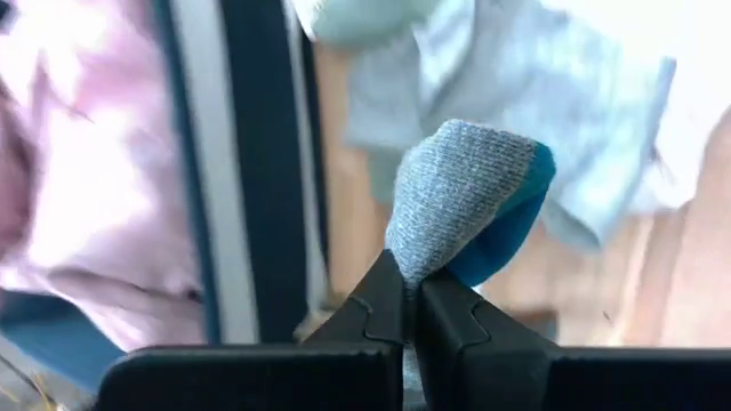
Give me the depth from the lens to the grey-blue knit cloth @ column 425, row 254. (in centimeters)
Approx. 8.5 centimeters.
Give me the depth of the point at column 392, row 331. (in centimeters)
Approx. 6.2 centimeters.
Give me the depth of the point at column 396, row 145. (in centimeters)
Approx. 22.0 centimeters.
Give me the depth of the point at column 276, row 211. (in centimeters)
Approx. 23.4 centimeters.
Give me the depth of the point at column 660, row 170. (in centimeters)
Approx. 17.2 centimeters.
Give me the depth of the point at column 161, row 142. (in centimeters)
Approx. 15.9 centimeters.
